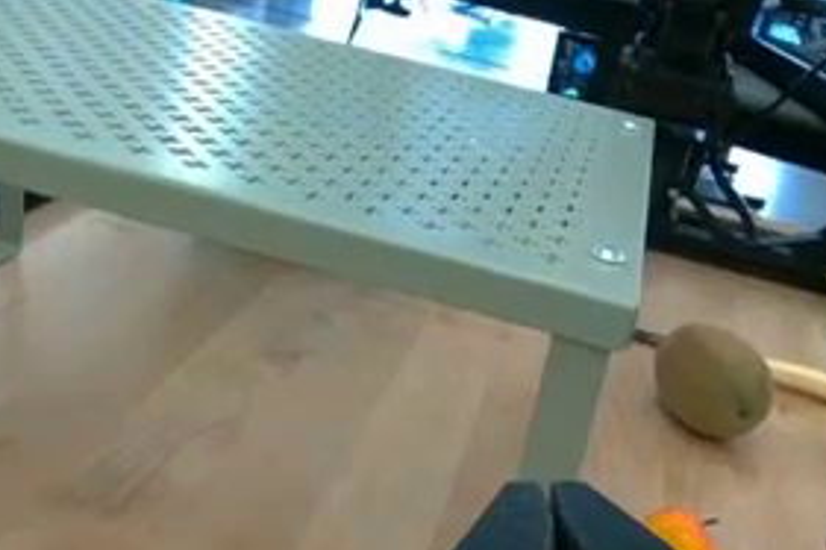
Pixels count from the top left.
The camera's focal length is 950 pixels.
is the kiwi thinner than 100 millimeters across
yes
